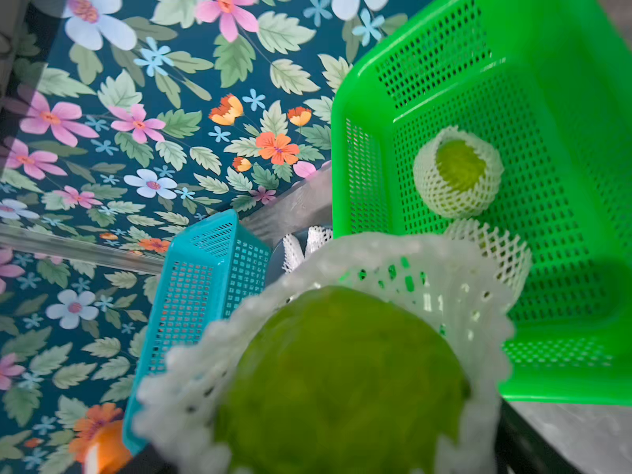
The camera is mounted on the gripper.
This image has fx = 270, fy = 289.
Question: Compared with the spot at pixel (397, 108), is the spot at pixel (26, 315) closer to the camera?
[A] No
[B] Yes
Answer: [A]

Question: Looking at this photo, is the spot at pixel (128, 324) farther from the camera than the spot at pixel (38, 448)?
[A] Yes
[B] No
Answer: [A]

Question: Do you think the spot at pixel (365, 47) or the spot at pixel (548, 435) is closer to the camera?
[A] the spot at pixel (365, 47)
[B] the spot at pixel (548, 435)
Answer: [B]

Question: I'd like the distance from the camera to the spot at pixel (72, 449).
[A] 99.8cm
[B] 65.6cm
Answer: [B]

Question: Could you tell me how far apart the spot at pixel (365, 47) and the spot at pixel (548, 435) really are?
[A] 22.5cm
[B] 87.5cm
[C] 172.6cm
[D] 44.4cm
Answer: [D]

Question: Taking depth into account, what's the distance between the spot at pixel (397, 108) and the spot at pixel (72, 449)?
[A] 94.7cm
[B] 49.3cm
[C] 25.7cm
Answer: [A]

